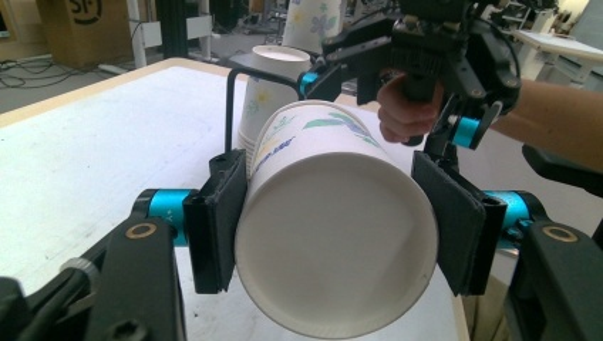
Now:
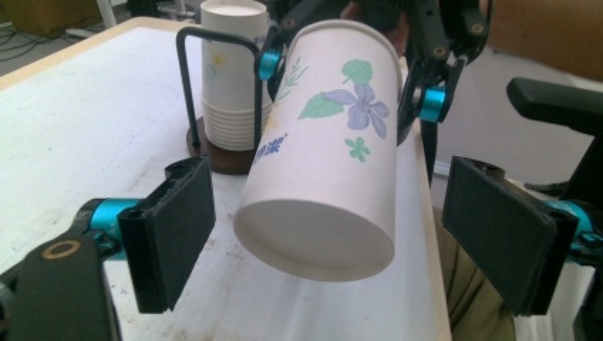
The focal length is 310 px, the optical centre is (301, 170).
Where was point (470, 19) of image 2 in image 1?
[503, 76]
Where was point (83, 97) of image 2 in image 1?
[122, 122]
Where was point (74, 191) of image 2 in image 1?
[108, 207]
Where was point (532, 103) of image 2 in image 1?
[549, 163]
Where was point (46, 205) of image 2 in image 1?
[80, 218]
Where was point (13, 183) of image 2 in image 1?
[52, 195]
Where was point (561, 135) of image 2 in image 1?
[569, 202]
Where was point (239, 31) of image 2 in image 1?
[286, 73]
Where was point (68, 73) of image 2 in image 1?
[110, 100]
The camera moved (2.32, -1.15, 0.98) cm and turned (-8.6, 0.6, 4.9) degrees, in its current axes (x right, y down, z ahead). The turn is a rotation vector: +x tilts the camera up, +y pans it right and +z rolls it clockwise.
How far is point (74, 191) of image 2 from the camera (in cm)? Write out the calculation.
Match in image 1: (108, 207)
Lens distortion: small
With the camera's turn undone = (108, 207) rotated by (8.6, -0.6, -4.9) degrees = (107, 177)
Shift in x = 107 − 74 = 33 px
Pixels from centre = 107 − 301 = -194 px
Depth = (focal length × move right − pixels from centre × move ahead) ÷ shift = (310 × 2.32 − (-194) × 0.98) ÷ 33 = (719.2 − (-190.12)) ÷ 33 = 909.32 ÷ 33 = 27.6 cm
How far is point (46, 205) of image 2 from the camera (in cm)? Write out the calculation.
Match in image 1: (80, 218)
Lens distortion: small
With the camera's turn undone = (80, 218) rotated by (8.6, -0.6, -4.9) degrees = (82, 190)
Shift in x = 82 − 46 = 36 px
Pixels from centre = 82 − 301 = -219 px
Depth = (focal length × move right − pixels from centre × move ahead) ÷ shift = (310 × 2.32 − (-219) × 0.98) ÷ 36 = (719.2 − (-214.62)) ÷ 36 = 933.82 ÷ 36 = 25.9 cm
